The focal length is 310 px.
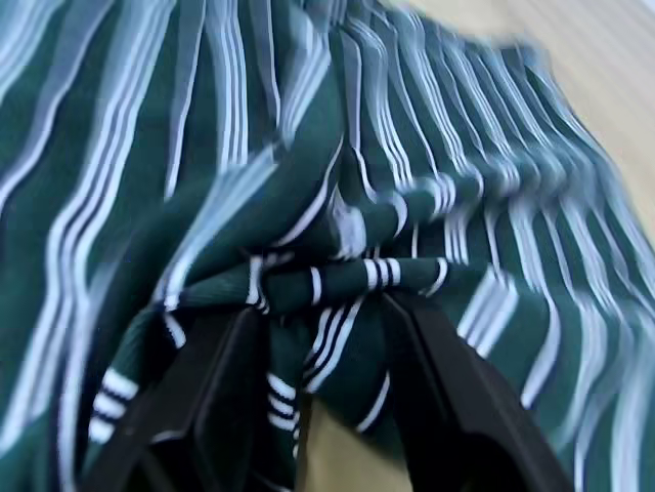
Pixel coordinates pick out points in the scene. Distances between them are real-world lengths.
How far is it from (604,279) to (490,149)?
0.085 meters

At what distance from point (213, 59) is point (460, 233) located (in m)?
0.124

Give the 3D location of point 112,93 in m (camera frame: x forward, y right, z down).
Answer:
(0.110, -0.076, -0.061)

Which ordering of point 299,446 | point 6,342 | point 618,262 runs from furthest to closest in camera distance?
point 618,262, point 299,446, point 6,342

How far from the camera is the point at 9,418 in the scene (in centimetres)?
7.0

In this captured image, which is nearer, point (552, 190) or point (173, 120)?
point (173, 120)

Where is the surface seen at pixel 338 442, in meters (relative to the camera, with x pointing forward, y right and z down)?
(0.101, 0.003, 0.057)

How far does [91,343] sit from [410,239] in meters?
0.103

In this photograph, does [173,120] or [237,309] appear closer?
[237,309]

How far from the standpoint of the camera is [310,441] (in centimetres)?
10.1

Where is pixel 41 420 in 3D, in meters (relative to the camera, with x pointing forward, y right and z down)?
(0.069, -0.065, 0.035)

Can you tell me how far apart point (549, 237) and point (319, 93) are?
129 millimetres

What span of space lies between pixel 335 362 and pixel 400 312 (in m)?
0.026

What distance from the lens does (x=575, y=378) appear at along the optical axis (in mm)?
112

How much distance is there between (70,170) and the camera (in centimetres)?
9.8

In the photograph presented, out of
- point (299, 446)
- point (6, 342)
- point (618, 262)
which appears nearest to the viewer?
point (6, 342)

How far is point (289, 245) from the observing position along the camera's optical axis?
0.089 meters

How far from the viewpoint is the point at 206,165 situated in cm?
10.4

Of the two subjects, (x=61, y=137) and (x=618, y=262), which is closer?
(x=61, y=137)

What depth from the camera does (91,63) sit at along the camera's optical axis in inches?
4.56

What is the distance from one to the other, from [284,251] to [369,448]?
0.229 ft

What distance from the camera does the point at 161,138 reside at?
107 millimetres

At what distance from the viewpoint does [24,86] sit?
0.104 meters
